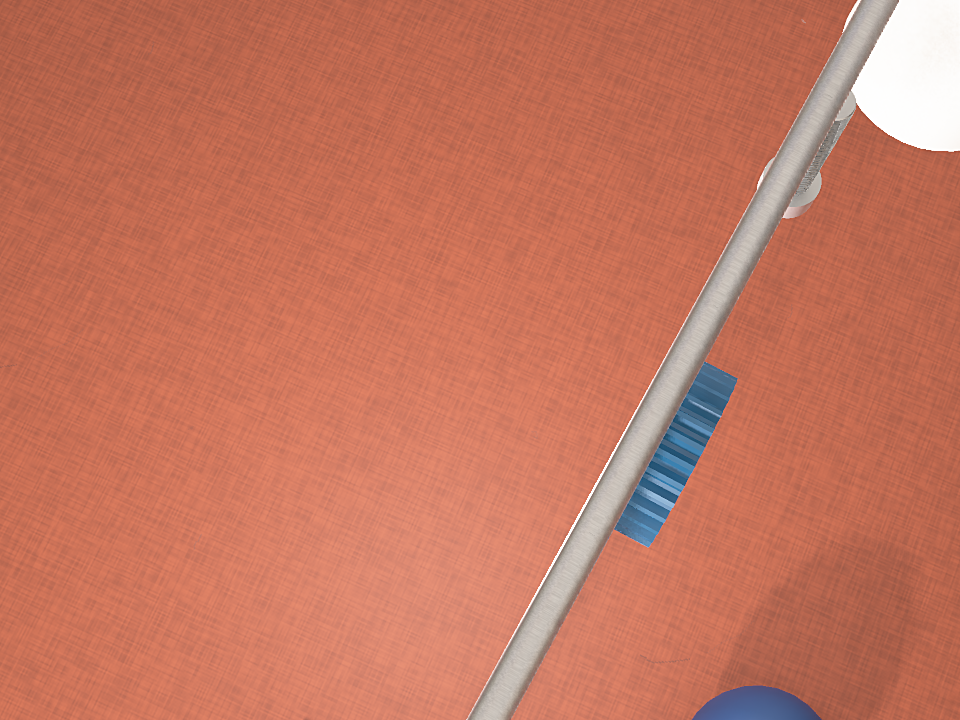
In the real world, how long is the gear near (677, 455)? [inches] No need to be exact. The estimated length of the gear near (677, 455) is 2 inches.
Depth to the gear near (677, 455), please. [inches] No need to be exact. From where the picture was taken, the gear near (677, 455) is about 15 inches away.
